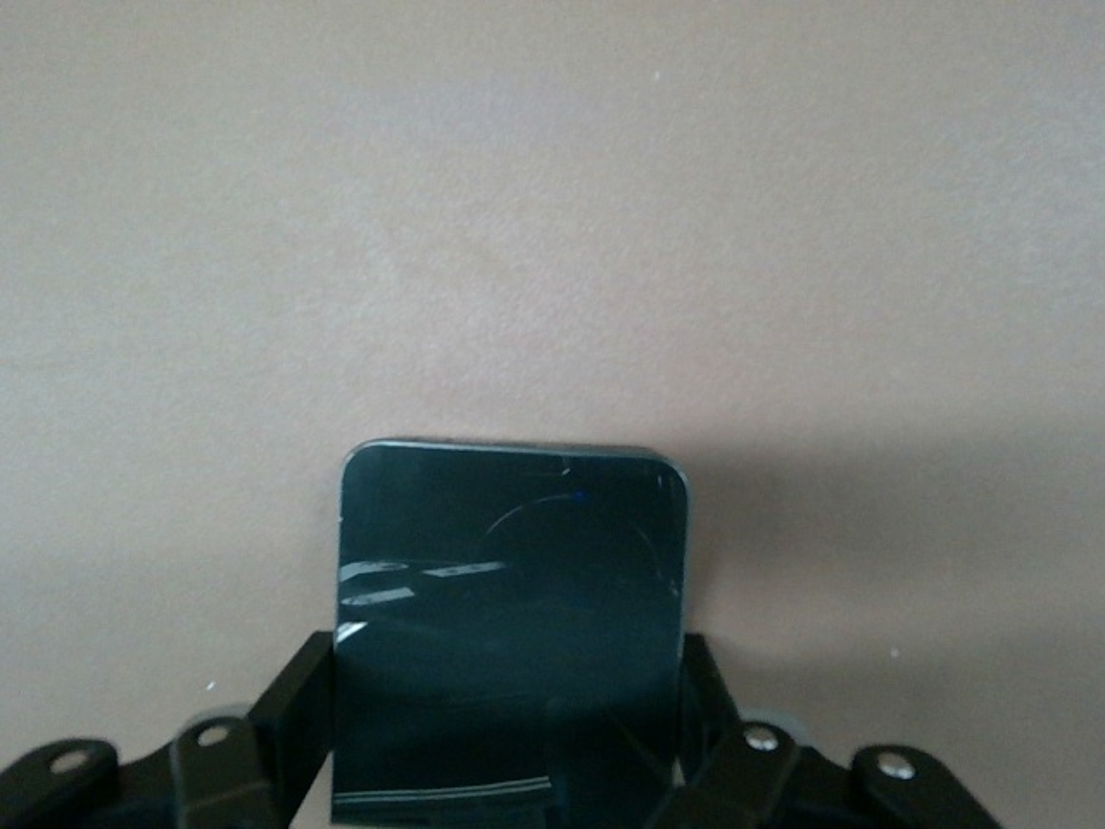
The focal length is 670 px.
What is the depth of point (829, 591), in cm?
14.7
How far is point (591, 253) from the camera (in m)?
0.15
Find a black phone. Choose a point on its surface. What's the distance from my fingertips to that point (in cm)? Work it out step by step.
Where the fingertips would meet: pixel (512, 660), depth ≈ 16.4 cm
Black phone: pixel (508, 634), depth ≈ 13.9 cm
Forward = object depth − fingertip depth = 13.9 − 16.4 = -2.5 cm
Right of the fingertips ≈ 0.1 cm
Down from the fingertips ≈ -1.5 cm
Straight-line distance = √(forward² + right² + down²) = √((-2.5)² + 0.1² + (-1.5)²) = 2.9 cm
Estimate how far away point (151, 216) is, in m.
0.16
